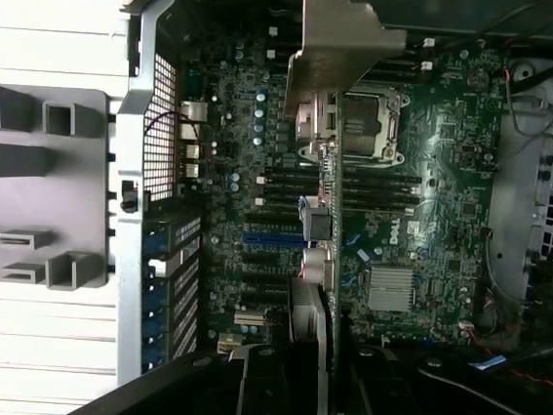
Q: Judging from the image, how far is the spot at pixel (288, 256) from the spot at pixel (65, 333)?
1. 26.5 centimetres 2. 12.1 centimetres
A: 1
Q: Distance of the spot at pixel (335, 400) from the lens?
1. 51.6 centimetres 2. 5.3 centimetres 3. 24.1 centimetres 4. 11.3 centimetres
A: 4
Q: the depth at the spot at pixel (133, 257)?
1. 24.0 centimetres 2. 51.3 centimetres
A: 1
